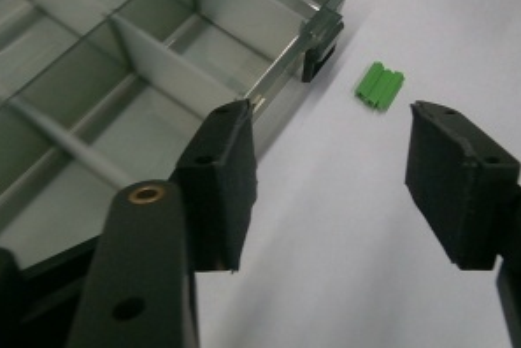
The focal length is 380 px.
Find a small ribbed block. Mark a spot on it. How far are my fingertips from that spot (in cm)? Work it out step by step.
Where the fingertips would meet: at (327, 148), depth ~ 10.8 cm
Small ribbed block: at (381, 87), depth ~ 20.5 cm
Ahead = object depth - fingertip depth = 20.5 - 10.8 = 9.7 cm
Right of the fingertips ~ 3.3 cm
Down from the fingertips ~ -3.8 cm
Straight-line distance = sqrt(ahead**2 + right**2 + down**2) = sqrt(9.7**2 + 3.3**2 + (-3.8)**2) = 10.9 cm
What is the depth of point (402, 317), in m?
0.169
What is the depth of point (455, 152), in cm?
9.0
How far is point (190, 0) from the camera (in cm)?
19.3
